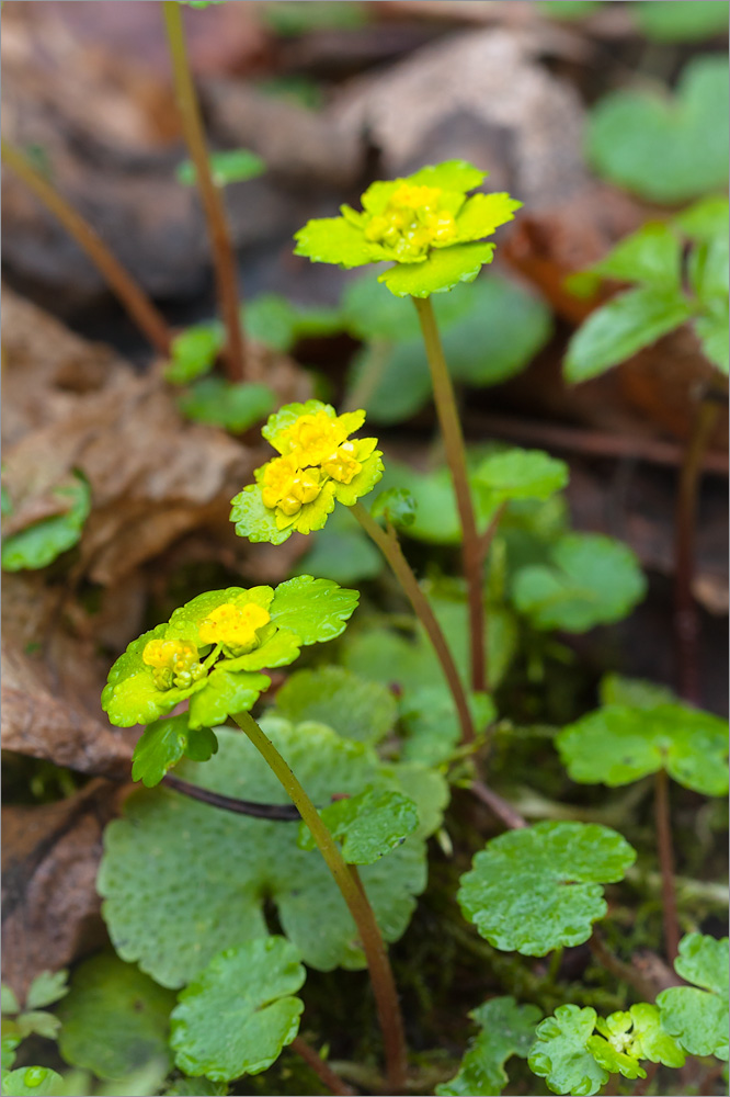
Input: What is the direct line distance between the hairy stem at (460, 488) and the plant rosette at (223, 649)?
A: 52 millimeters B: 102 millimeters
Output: A: 52 millimeters
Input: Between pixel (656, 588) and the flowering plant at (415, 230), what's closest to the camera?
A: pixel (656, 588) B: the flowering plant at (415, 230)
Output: B: the flowering plant at (415, 230)
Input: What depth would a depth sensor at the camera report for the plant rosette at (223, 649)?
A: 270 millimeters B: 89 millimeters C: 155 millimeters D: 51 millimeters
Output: C: 155 millimeters
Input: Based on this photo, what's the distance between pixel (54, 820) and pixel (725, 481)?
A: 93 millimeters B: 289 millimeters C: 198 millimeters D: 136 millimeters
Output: D: 136 millimeters
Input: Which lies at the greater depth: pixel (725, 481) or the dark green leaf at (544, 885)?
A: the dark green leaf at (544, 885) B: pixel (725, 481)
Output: B: pixel (725, 481)
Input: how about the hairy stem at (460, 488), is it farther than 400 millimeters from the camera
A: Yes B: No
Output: B: No
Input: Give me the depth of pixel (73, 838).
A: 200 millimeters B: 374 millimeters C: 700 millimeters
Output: A: 200 millimeters
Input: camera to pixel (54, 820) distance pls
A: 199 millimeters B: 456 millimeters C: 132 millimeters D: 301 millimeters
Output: A: 199 millimeters
